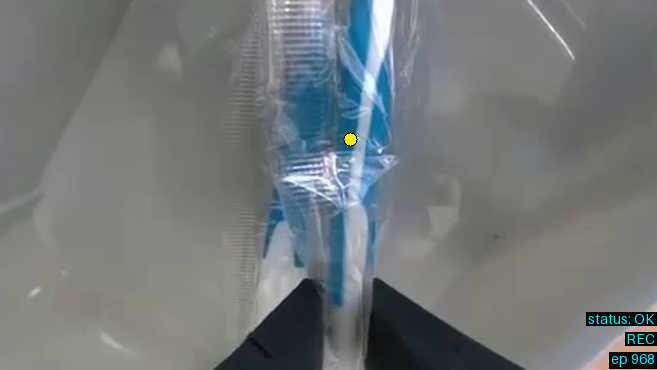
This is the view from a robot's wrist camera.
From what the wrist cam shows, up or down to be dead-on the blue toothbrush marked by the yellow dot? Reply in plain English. In this camera frame, the fingers aim at the blue toothbrush marked by the yellow dot once they move up.
